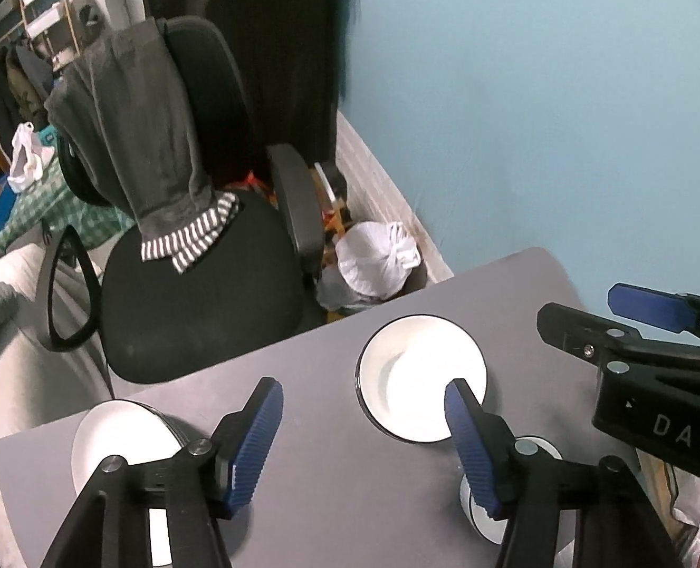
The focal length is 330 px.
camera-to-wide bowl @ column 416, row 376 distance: 31 centimeters
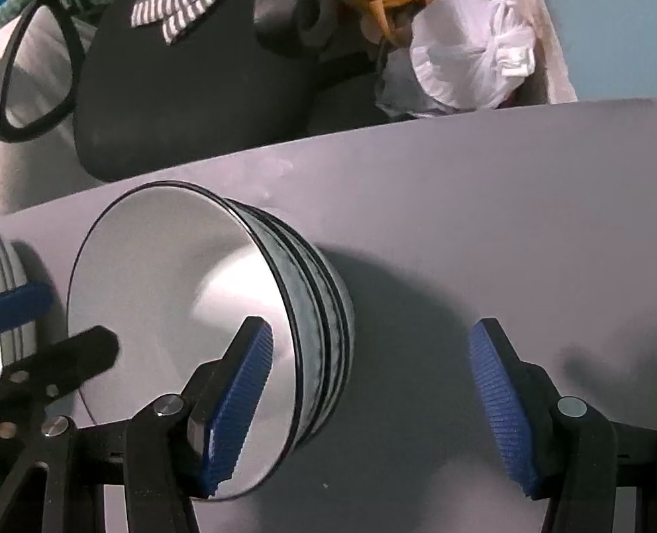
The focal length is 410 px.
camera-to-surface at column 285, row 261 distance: 12 centimeters
